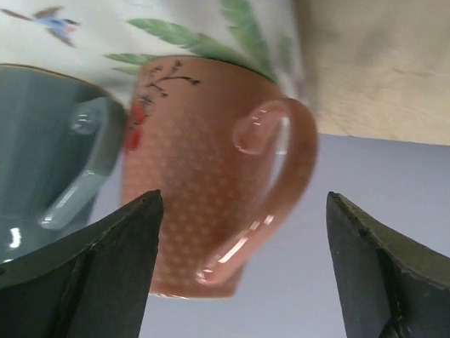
If the gripper were directly over the salmon mug @ (209, 108) but should be over the ribbed grey mug @ (47, 121), which way should it shift to correct the error, right or left? Answer: left
With pixel x growing to the right, is the ribbed grey mug @ (47, 121)'s x-coordinate larger or smaller than the gripper's in the camera image? Answer: smaller
